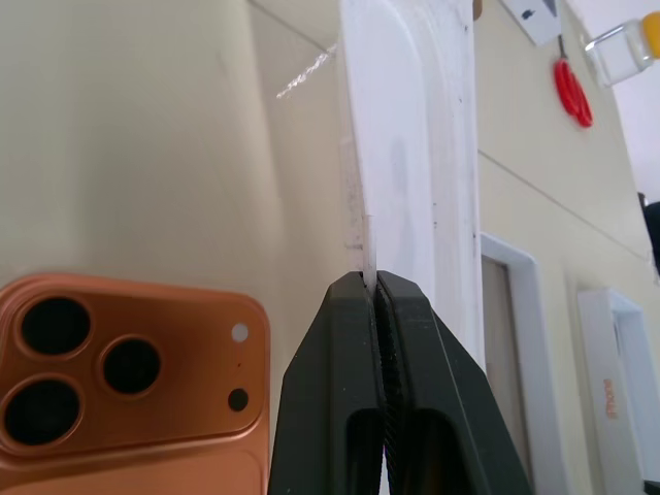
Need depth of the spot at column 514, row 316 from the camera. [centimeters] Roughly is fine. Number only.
30

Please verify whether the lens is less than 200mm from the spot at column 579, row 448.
No.

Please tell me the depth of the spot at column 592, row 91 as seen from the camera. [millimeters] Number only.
602

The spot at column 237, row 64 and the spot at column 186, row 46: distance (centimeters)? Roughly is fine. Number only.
2

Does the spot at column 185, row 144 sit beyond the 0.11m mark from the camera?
Yes.

